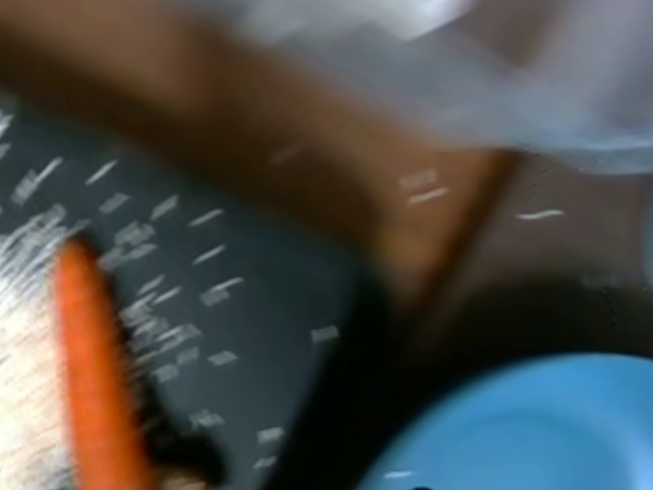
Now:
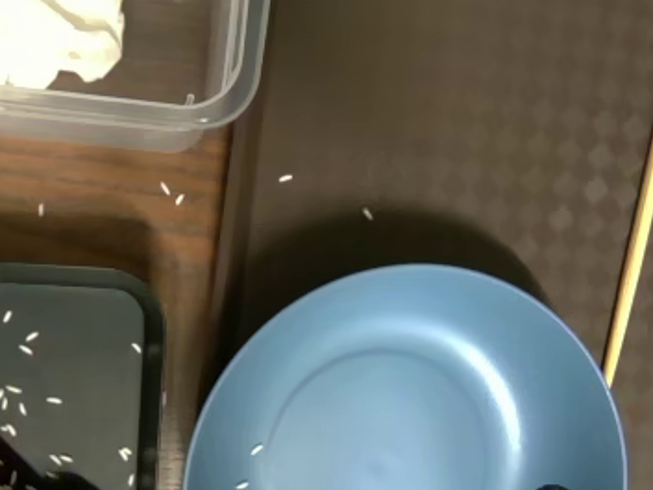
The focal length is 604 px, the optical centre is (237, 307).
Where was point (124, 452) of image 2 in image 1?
[272, 432]
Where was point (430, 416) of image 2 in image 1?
out of view
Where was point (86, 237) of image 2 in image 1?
[322, 199]
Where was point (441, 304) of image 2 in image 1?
[646, 403]
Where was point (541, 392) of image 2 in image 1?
out of view
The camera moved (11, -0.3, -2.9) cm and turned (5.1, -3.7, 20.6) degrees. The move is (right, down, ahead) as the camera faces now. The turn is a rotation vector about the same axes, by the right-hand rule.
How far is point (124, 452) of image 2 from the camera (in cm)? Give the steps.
Match in image 1: (272, 432)
Lens distortion: small
Without the rotation = (272, 432) rotated by (-5.1, 3.7, -20.6) degrees = (365, 461)
Shift in x = 365 - 124 = 241 px
Pixels from centre = 365 - 237 = 128 px
Depth = (focal length * move right - pixels from centre * move ahead) / shift = (604 * 11 - 128 * (-2.9)) / 241 = (6644 - (-371.2)) / 241 = 7015.2 / 241 = 29.1 cm
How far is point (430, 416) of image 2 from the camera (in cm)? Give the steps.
Match in image 1: out of view, so can't triangulate
Depth by eye ≈ 30.8 cm
